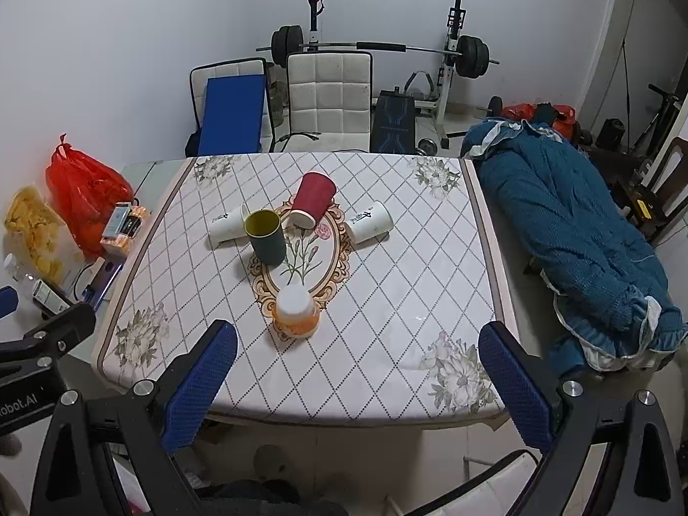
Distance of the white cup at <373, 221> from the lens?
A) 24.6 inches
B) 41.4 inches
A)

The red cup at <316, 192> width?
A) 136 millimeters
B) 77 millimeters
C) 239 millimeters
B)

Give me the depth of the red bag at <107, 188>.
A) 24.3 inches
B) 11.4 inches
A)

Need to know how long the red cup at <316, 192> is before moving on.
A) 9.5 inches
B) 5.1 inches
B)

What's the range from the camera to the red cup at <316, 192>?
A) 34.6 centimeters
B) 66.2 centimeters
B)

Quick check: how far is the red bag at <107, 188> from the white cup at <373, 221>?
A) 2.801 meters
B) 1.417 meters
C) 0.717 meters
C)

